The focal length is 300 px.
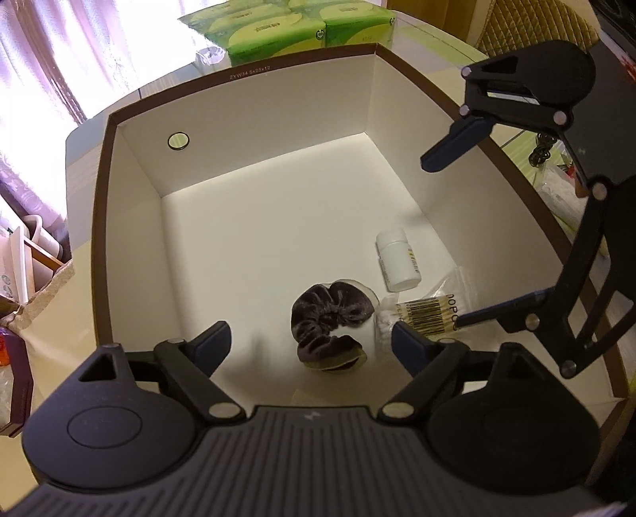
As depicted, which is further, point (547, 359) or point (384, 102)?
point (384, 102)

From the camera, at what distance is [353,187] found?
279mm

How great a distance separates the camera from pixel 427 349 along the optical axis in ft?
0.346

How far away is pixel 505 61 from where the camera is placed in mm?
112

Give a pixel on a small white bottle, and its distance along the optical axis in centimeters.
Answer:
(397, 261), 22.0 centimeters

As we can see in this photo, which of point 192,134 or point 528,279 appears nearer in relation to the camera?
point 528,279

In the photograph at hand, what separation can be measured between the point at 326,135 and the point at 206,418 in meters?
0.293

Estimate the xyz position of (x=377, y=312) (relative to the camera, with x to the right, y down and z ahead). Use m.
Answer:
(0.045, 0.042, 0.202)

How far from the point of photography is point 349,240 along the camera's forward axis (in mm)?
254

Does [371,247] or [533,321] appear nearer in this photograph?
[533,321]

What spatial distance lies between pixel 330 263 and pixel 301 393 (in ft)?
0.347

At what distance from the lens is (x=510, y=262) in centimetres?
17.1

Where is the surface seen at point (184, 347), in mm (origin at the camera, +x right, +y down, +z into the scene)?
(-50, 37, 105)

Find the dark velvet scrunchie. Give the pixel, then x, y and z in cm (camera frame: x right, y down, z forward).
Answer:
(327, 318), at (1.0, 4.3, 19.3)

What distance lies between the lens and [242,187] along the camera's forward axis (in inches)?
11.05

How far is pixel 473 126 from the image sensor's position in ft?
0.455

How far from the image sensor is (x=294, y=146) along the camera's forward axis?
296 millimetres

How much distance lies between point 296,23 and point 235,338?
0.354 m

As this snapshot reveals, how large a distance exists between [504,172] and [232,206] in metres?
0.229

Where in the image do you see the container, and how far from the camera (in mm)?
(254, 119), 246 mm
